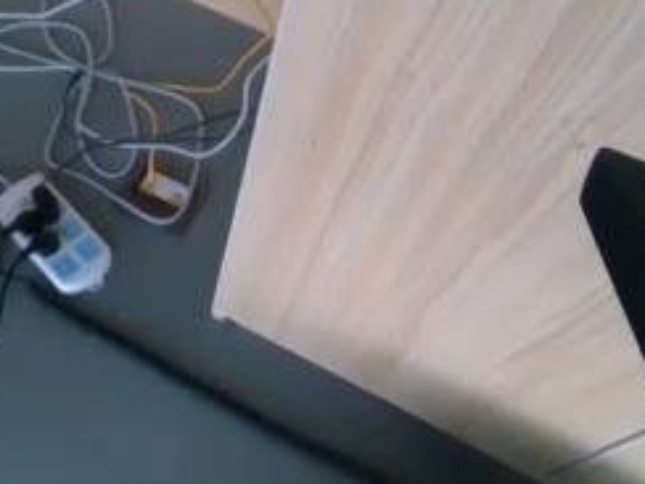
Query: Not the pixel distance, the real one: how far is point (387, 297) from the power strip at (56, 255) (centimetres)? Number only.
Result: 43.5
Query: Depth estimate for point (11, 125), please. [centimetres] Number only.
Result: 111.7
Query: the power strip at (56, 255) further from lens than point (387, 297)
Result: Yes
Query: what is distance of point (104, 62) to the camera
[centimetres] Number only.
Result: 118.1
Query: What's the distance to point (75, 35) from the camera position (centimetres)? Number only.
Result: 118.6
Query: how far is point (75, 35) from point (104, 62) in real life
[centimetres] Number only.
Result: 5.9
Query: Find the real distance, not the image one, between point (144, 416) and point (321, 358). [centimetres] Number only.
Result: 21.7
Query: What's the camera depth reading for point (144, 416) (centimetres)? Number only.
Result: 101.8
